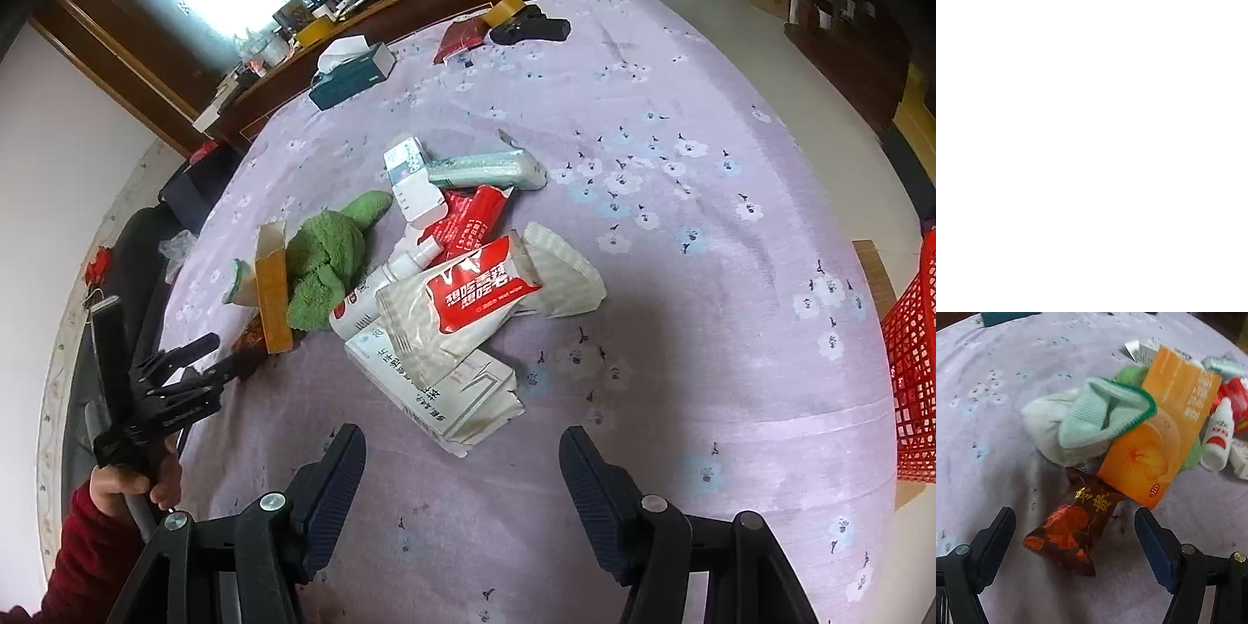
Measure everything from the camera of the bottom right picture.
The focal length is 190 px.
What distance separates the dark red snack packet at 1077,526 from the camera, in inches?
The dark red snack packet at 1077,526 has a depth from the camera of 4.3 in.

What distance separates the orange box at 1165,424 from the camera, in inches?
The orange box at 1165,424 has a depth from the camera of 4.2 in.

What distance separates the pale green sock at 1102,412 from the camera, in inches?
The pale green sock at 1102,412 has a depth from the camera of 4.2 in.

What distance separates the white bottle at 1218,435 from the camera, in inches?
The white bottle at 1218,435 has a depth from the camera of 5.5 in.

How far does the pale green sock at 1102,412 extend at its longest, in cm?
Measured end to end, the pale green sock at 1102,412 is approximately 5.3 cm.

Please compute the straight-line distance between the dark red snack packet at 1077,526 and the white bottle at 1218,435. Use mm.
The distance from the dark red snack packet at 1077,526 to the white bottle at 1218,435 is 144 mm.

